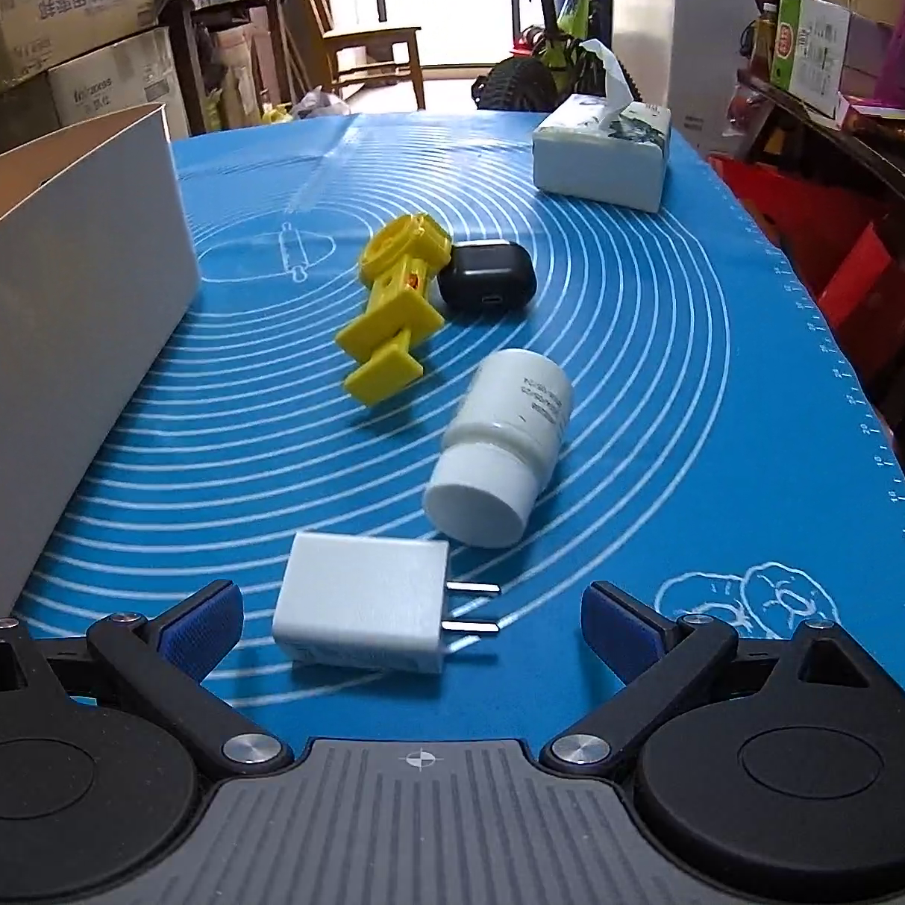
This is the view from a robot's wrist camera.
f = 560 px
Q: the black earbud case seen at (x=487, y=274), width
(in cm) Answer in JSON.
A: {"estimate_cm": 4.6}
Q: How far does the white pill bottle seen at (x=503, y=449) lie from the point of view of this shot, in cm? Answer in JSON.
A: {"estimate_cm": 16.4}
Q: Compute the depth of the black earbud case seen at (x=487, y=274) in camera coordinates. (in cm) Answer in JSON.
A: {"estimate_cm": 24.5}
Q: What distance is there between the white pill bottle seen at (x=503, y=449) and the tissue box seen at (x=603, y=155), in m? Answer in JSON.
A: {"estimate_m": 0.265}
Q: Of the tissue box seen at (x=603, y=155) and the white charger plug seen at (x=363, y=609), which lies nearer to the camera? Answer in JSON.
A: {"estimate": "white charger plug"}
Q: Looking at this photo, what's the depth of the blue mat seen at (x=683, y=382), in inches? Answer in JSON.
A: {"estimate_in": 8.7}
